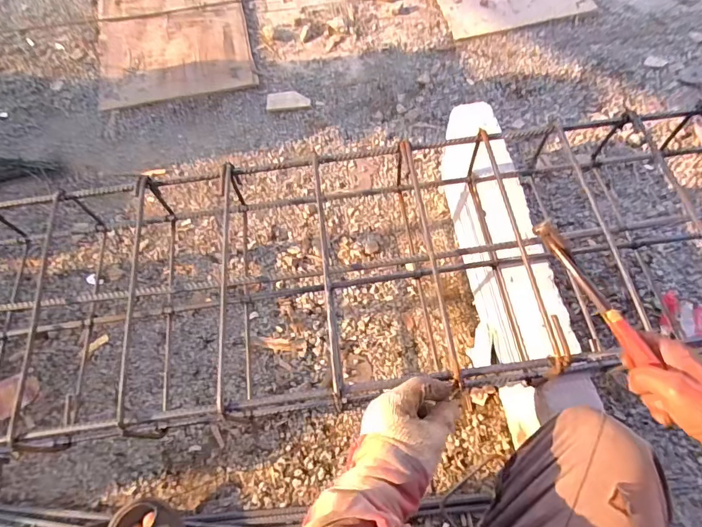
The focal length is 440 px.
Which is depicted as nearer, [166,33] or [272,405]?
[272,405]

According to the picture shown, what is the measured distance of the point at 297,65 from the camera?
1073 mm

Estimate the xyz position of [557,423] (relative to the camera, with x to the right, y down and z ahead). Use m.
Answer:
(0.230, 0.178, 0.490)

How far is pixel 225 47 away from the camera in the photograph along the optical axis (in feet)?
3.514

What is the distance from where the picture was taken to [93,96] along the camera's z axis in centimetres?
102.1

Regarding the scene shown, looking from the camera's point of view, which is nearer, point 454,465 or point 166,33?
point 454,465

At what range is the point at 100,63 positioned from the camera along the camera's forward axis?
105.5cm

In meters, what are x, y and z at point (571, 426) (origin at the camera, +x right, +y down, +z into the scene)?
(0.238, 0.177, 0.478)

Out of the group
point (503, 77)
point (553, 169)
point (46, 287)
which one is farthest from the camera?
point (503, 77)

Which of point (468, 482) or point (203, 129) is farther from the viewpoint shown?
point (203, 129)

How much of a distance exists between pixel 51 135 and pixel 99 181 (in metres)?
0.173

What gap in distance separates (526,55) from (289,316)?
83.8 centimetres

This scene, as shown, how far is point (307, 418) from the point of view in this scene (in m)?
0.762

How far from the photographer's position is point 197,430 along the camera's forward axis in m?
0.759

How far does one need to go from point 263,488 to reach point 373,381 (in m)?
0.248

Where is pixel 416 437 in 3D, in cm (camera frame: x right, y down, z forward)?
(6.3, 16.8, 42.5)

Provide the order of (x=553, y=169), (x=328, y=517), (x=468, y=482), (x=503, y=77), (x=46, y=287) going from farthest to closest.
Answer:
(x=503, y=77) → (x=553, y=169) → (x=46, y=287) → (x=468, y=482) → (x=328, y=517)

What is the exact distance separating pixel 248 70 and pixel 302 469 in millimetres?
880

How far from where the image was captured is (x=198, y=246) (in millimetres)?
902

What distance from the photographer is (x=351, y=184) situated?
3.114 feet

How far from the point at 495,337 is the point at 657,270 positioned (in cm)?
37.9

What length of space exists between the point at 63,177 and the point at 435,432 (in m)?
0.937

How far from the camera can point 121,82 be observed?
1032mm
